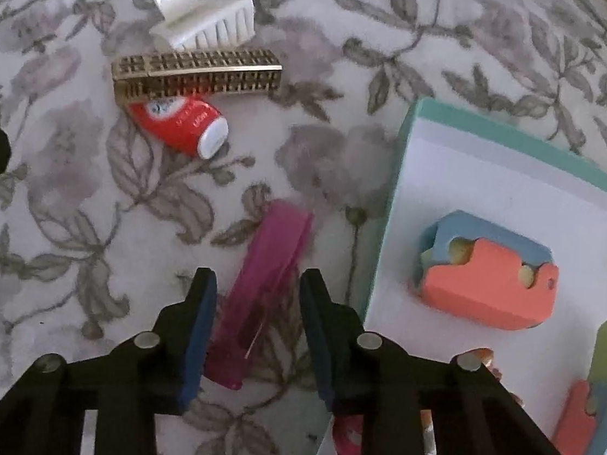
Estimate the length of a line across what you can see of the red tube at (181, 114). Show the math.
Physical size: about 2.6 cm
Edges: (163, 143), (194, 95)
Size in the image = sqrt((194 - 163)^2 + (143 - 95)^2) = 57 px
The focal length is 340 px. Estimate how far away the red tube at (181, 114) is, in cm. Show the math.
Distance from the camera = focal length * physical size / size in the image = 340 * 2.6 / 57 = 15.5 cm
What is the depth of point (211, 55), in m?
0.15
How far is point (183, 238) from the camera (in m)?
0.15
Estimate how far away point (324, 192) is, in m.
0.15
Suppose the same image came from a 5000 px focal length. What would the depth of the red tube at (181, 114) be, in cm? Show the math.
Distance from the camera = focal length * physical size / size in the image = 5000 * 2.6 / 57 = 228.1 cm
